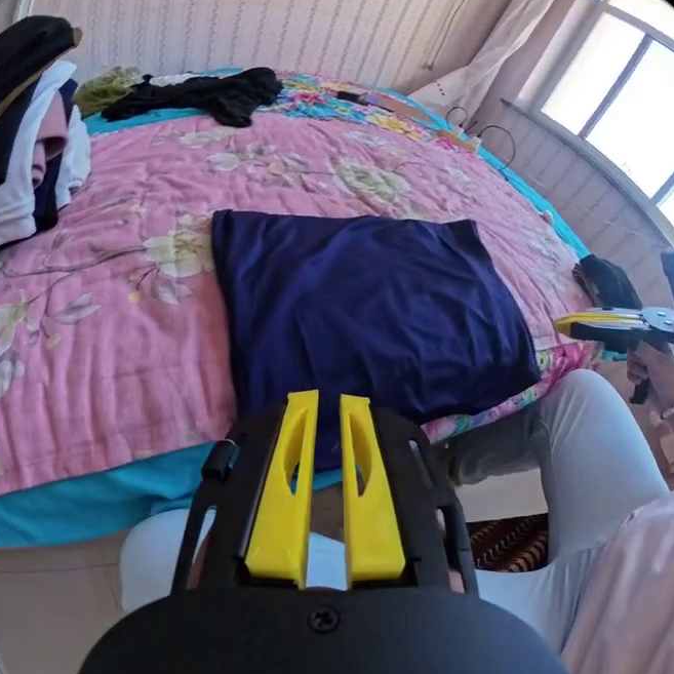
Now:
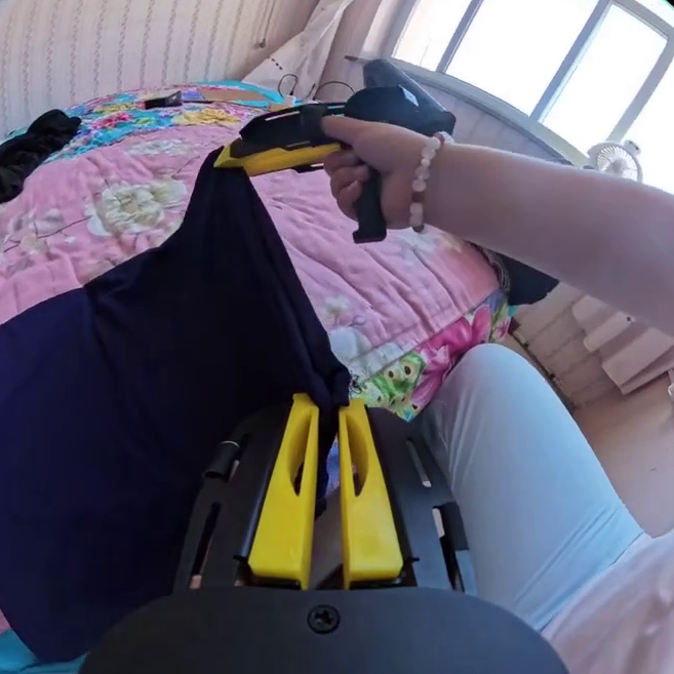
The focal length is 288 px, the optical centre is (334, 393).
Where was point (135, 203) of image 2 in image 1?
[371, 180]
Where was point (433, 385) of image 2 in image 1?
[549, 383]
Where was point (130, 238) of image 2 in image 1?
[380, 206]
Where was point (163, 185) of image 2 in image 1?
[388, 174]
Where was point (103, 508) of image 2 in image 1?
[385, 357]
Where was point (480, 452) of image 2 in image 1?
[579, 426]
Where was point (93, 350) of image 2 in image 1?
[377, 264]
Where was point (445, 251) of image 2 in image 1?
[571, 294]
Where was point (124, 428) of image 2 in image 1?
[404, 317]
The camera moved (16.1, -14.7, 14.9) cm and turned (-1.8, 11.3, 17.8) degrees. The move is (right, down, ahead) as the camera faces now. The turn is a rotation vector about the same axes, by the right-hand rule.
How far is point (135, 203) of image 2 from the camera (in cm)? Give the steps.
In image 1: (371, 180)
Lens distortion: too large to triangulate
Estimated depth ≈ 34.5 cm
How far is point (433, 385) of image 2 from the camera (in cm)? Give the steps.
In image 1: (549, 383)
Lens distortion: too large to triangulate
Estimated depth ≈ 41.1 cm
